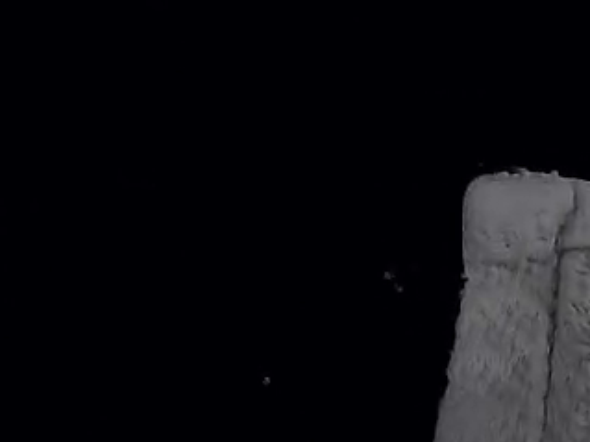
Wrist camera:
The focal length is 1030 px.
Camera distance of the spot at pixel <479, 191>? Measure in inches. approximately 5.0 in
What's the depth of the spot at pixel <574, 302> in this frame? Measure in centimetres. approximately 12.0 cm
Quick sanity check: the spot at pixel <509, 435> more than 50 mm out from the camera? yes
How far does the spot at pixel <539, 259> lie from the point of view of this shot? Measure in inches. approximately 4.9 in
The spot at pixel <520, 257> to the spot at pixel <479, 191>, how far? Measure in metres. approximately 0.010 m
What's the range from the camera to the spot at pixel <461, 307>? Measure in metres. approximately 0.124 m
